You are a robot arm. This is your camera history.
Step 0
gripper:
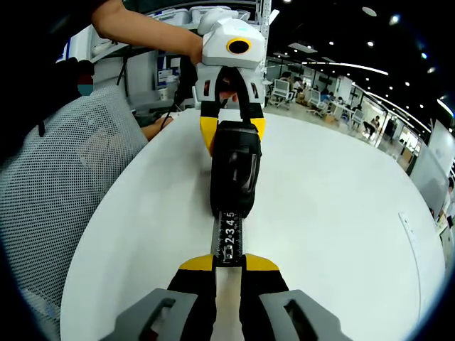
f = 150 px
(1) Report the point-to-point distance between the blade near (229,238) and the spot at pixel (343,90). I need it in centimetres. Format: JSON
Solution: {"answer_cm": 595.4}
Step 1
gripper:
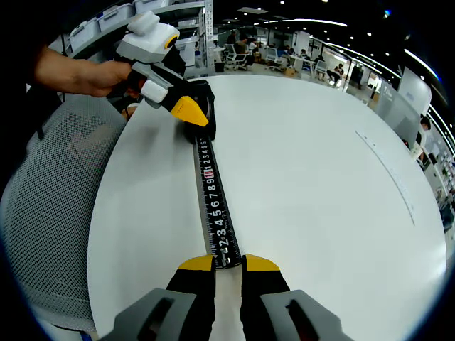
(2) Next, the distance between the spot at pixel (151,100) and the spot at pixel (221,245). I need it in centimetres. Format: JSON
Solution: {"answer_cm": 18.8}
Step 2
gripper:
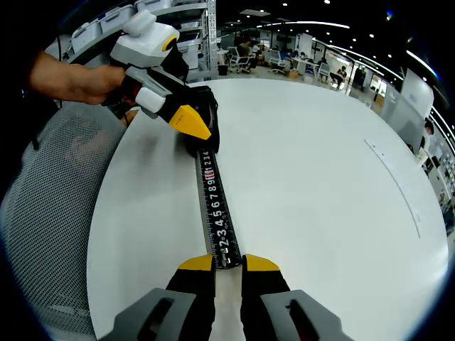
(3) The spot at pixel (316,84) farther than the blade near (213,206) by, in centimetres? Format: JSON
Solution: {"answer_cm": 289.4}
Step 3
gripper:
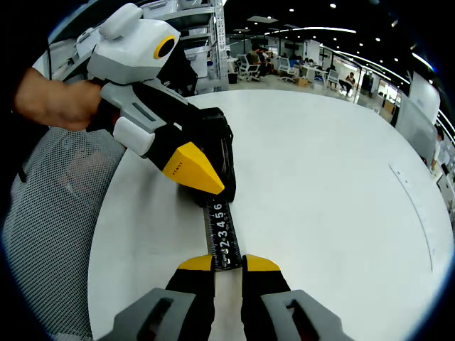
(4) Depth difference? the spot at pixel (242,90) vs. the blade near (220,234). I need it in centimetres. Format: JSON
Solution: {"answer_cm": 35.2}
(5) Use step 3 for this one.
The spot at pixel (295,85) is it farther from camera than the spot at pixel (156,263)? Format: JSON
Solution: {"answer": true}
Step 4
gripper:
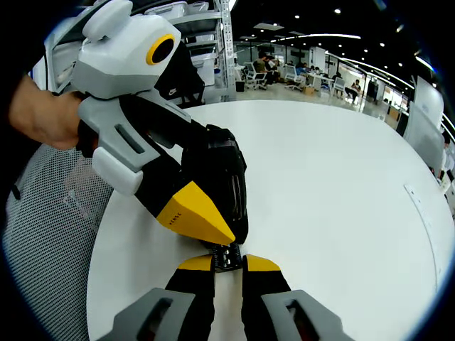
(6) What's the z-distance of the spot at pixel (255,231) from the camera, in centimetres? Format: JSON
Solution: {"answer_cm": 14.5}
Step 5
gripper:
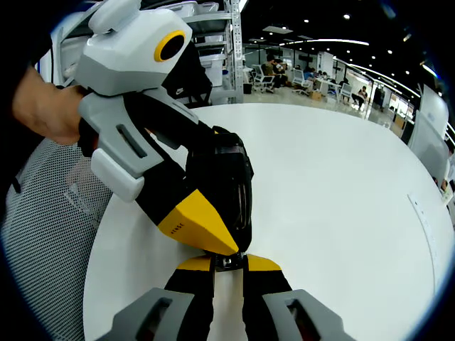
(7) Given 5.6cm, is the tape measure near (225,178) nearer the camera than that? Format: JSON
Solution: {"answer": false}
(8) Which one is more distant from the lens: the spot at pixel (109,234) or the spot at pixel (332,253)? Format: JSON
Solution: {"answer": "spot at pixel (109,234)"}
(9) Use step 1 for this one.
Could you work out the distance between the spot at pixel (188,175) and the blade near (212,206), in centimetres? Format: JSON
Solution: {"answer_cm": 6.4}
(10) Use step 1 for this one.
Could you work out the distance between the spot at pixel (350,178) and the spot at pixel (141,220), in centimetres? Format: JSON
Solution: {"answer_cm": 30.4}
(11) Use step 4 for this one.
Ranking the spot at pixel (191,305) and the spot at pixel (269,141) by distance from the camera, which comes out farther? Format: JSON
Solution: {"answer": "spot at pixel (269,141)"}
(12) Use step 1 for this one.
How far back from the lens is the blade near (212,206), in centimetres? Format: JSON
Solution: {"answer_cm": 14.2}
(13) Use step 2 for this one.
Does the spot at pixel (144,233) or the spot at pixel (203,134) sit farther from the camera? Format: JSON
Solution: {"answer": "spot at pixel (203,134)"}
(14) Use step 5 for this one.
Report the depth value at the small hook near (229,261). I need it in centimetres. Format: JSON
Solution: {"answer_cm": 11.3}
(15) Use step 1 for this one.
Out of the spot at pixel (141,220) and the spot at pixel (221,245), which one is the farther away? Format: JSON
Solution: {"answer": "spot at pixel (141,220)"}
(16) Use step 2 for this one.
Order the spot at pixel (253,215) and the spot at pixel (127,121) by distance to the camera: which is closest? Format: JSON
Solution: {"answer": "spot at pixel (253,215)"}
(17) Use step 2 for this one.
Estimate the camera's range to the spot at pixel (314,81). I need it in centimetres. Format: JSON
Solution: {"answer_cm": 311.9}
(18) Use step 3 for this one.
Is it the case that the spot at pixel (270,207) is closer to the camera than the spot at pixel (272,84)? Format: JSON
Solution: {"answer": true}
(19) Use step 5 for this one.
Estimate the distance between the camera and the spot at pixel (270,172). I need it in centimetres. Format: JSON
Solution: {"answer_cm": 20.7}
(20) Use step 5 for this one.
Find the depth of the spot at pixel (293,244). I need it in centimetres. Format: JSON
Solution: {"answer_cm": 13.2}
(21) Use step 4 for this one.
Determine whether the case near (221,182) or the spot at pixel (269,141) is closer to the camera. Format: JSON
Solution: {"answer": "case near (221,182)"}
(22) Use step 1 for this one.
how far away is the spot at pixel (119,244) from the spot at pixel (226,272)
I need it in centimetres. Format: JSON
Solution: {"answer_cm": 12.3}
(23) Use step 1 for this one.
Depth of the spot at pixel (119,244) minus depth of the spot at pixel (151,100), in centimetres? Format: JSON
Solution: {"answer_cm": -3.0}
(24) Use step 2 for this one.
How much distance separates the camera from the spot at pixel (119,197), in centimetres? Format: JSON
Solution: {"answer_cm": 16.6}
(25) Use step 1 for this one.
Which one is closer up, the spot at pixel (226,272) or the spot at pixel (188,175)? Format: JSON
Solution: {"answer": "spot at pixel (226,272)"}
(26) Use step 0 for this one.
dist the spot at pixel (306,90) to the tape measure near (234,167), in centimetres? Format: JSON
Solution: {"answer_cm": 520.1}
